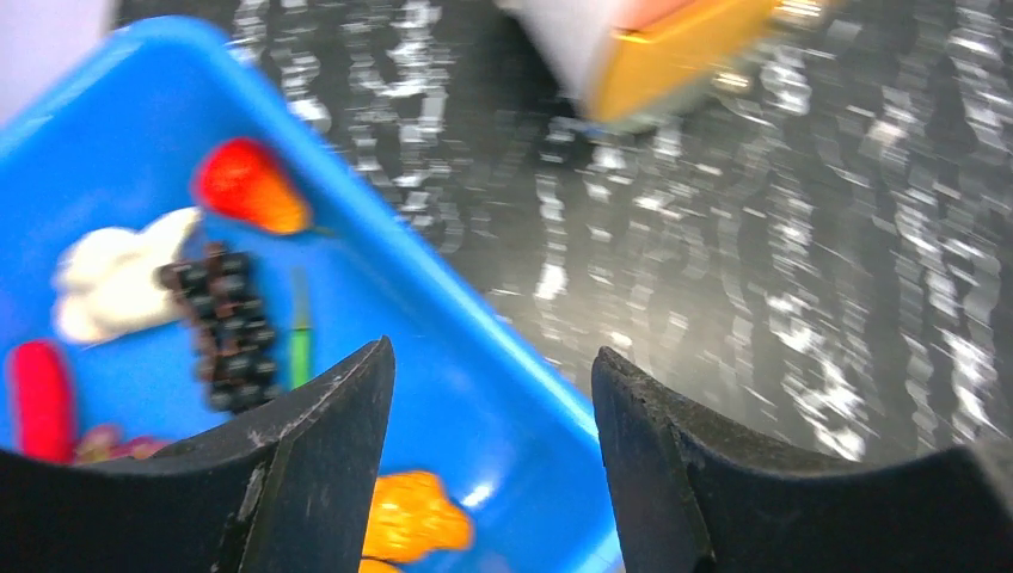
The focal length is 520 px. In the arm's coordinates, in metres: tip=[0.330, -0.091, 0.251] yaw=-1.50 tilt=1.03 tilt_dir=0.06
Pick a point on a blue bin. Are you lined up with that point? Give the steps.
Blue bin: pixel (502, 347)
Spot straight below the gripper: (490, 363)
Gap right in the picture: about 0.006 m
Gap up in the picture: about 0.008 m
Picture right, in the arm's axes = (cos(yaw), sin(yaw)) = (cos(-1.50), sin(-1.50)) = (0.071, -0.997)
Picture up, in the arm's axes = (-sin(yaw), cos(yaw)) = (0.997, 0.071)
Move = gap right * picture right + gap up * picture up = 0.006 * (0.071, -0.997) + 0.008 * (0.997, 0.071) = (0.008, -0.005) m
Target = tip + move = (0.330, -0.091) + (0.008, -0.005) = (0.338, -0.096) m
Length of the move = sqrt(0.008^2 + (-0.005)^2) = 0.009 m
Lined up (within 0.02 m)? 0.009 < 0.02, so yes
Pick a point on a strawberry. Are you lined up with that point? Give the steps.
Strawberry: pixel (245, 189)
Spot straight below the gripper: (490, 363)
Gap right in the picture: about -0.169 m
Gap up in the picture: about 0.118 m
Picture right, in the arm's axes = (cos(yaw), sin(yaw)) = (cos(-1.50), sin(-1.50)) = (0.071, -0.997)
Picture up, in the arm's axes = (-sin(yaw), cos(yaw)) = (0.997, 0.071)
Move = gap right * picture right + gap up * picture up = -0.169 * (0.071, -0.997) + 0.118 * (0.997, 0.071) = (0.106, 0.177) m
Target = tip + move = (0.330, -0.091) + (0.106, 0.177) = (0.436, 0.086) m
Length of the move = sqrt(0.106^2 + 0.177^2) = 0.206 m
Lined up (within 0.02 m)? 0.206 >= 0.02, so no
